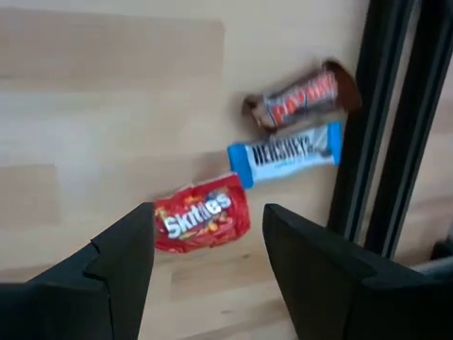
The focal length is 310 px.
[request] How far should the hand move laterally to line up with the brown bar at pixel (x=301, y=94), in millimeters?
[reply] right: 67 mm
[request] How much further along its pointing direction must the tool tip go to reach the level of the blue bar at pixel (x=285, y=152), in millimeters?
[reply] ~125 mm
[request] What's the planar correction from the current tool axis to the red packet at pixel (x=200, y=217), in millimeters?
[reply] left: 3 mm, down: 54 mm
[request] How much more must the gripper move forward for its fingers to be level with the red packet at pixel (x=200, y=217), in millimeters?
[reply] ~96 mm
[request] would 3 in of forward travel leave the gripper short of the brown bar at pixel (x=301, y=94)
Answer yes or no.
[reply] yes
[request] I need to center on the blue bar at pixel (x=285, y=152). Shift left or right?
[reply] right
